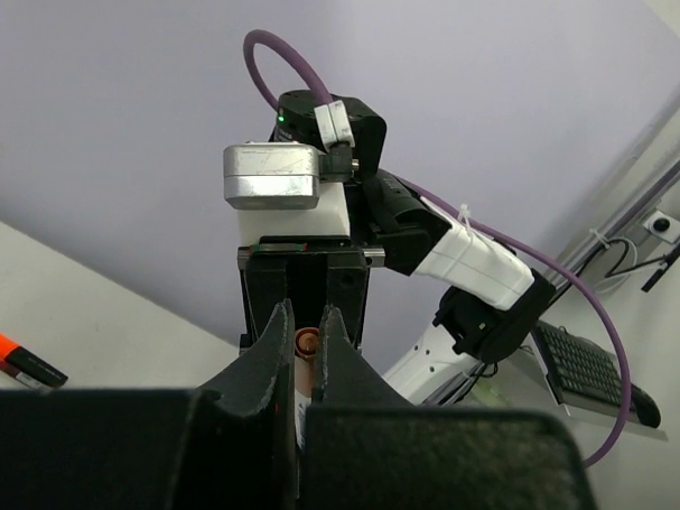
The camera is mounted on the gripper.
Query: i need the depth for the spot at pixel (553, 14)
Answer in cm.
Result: Approximately 68.3cm
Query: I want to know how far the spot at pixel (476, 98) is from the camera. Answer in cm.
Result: Approximately 72.5cm
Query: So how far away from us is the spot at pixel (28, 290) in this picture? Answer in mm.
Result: Approximately 652mm
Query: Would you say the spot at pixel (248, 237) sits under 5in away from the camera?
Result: No
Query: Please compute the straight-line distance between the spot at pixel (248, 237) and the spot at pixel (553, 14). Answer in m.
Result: Approximately 0.689m
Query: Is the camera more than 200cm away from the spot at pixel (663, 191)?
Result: No
